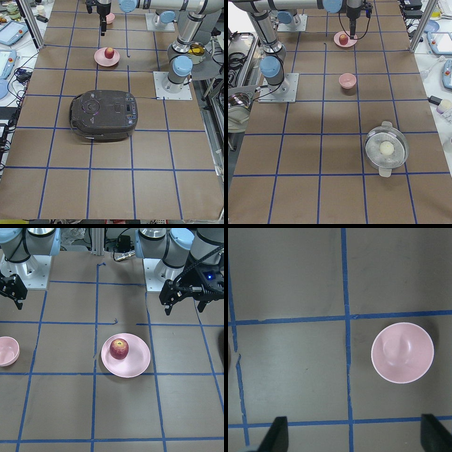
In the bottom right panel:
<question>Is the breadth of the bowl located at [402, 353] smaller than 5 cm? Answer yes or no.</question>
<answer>No.</answer>
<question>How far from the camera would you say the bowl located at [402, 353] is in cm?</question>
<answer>46.5 cm.</answer>
